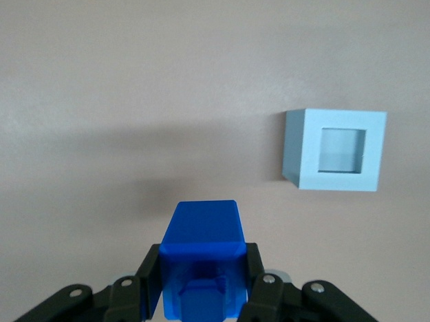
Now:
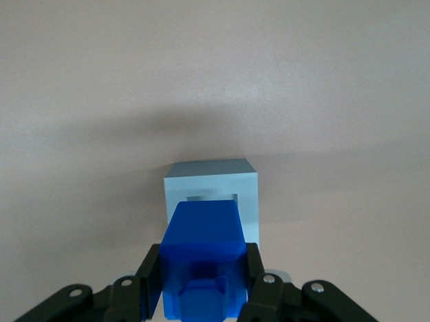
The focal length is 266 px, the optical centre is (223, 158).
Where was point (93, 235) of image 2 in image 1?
[202, 171]
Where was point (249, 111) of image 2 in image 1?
[358, 70]
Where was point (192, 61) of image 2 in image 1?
[315, 19]
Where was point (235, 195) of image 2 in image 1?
[363, 131]
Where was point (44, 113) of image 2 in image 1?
[178, 53]
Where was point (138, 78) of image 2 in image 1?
[266, 29]
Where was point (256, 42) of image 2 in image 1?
[373, 7]
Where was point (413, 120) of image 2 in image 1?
out of view
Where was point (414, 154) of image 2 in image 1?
out of view
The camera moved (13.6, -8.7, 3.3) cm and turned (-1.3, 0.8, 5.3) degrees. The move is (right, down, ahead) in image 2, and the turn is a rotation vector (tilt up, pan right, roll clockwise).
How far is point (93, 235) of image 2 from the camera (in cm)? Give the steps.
Same point in image 1: (202, 171)
Lens distortion: small
With the camera's turn undone = (202, 171) rotated by (1.3, -0.8, -5.3) degrees = (199, 167)
Disparity in x = 199 - 93 = 106 px
Pixels from centre = 199 - 223 = -24 px
Depth = (focal length * move right - pixels from centre * move ahead) / disparity = (266 * 13.6 - (-24) * 3.3) / 106 = (3617.6 - (-79.2)) / 106 = 3696.8 / 106 = 34.9 cm
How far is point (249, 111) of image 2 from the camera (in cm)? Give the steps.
Same point in image 1: (358, 70)
Lens distortion: small
With the camera's turn undone = (358, 70) rotated by (1.3, -0.8, -5.3) degrees = (345, 52)
Disparity in x = 345 - 249 = 96 px
Pixels from centre = 345 - 223 = 122 px
Depth = (focal length * move right - pixels from centre * move ahead) / disparity = (266 * 13.6 - 122 * 3.3) / 96 = (3617.6 - 402.6) / 96 = 3215 / 96 = 33.5 cm
